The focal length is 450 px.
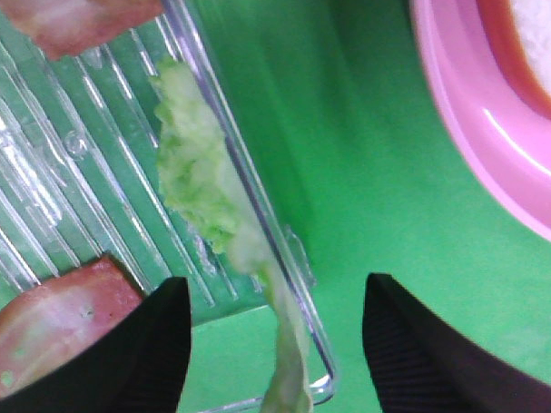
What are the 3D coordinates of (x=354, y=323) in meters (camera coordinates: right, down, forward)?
(0.036, 0.053, 0.207)

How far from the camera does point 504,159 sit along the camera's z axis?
0.484ft

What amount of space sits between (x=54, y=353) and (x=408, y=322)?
0.549 feet

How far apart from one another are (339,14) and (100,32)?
3.02 inches

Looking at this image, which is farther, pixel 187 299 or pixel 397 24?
pixel 397 24

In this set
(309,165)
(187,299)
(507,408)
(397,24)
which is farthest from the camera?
(309,165)

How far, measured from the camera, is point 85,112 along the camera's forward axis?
16.1cm

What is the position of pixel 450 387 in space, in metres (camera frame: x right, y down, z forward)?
(0.027, 0.028, 0.070)

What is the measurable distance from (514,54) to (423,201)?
0.211 feet

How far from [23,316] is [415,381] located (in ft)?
0.554

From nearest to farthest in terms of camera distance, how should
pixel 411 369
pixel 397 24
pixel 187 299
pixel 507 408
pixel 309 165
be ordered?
pixel 507 408
pixel 411 369
pixel 187 299
pixel 397 24
pixel 309 165

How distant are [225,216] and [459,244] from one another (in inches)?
3.82

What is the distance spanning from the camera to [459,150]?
129 millimetres

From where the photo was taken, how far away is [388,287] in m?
0.108

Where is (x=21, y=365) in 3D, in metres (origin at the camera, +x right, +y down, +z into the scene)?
(-0.103, 0.065, 0.187)

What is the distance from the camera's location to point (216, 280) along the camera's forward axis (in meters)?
0.195

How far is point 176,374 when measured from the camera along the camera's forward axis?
0.107m

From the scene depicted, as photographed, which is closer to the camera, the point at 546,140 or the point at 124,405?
the point at 124,405

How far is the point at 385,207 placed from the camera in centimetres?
17.9

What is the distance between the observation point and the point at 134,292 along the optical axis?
193mm

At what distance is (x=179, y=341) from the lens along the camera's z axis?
0.355 ft

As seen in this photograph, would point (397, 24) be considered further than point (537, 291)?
No

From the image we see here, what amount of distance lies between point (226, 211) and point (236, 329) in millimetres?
63
